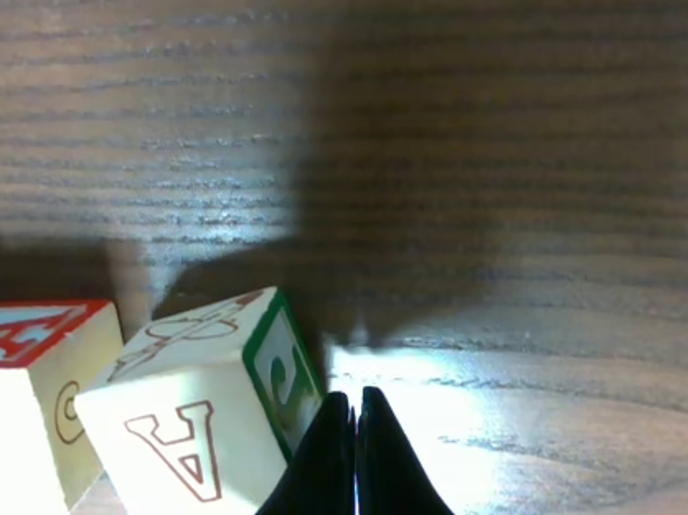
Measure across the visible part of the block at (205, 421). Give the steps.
True span ~ 4.0 cm
Edge pixels: (103, 466), (315, 374)
Apparent span = sqrt((315 - 103)**2 + (466 - 374)**2) = 231 px
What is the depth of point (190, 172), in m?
0.103
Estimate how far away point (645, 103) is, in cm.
9.2
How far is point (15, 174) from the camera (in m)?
0.107
